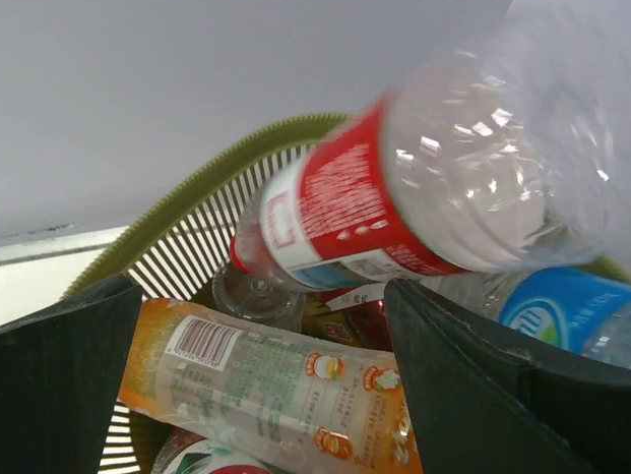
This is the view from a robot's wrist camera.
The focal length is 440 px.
viewer distance to the bottle at column 622, row 326	172mm
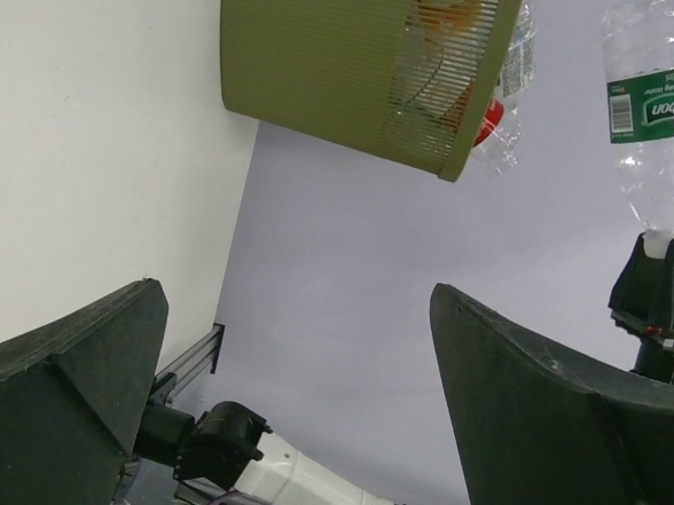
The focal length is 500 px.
viewer distance to the bottle at column 647, row 46	415mm
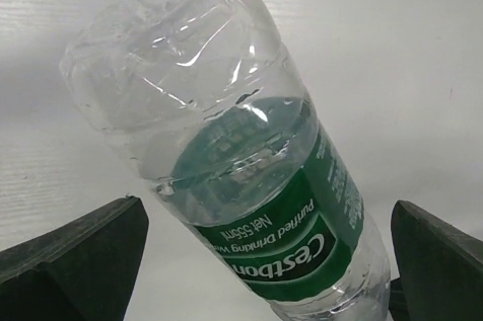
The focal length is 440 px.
viewer distance to the bottle	129mm
